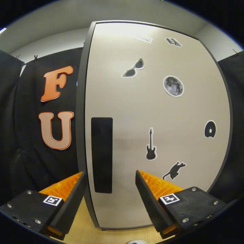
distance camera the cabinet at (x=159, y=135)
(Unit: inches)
around 7.9 in
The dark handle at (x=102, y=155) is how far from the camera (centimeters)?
around 19.5 cm
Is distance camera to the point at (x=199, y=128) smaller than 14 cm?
no
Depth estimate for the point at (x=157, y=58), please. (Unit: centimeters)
around 20.4 cm
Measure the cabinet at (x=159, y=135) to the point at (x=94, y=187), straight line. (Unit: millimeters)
around 180 mm
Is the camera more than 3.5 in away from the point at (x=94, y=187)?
yes
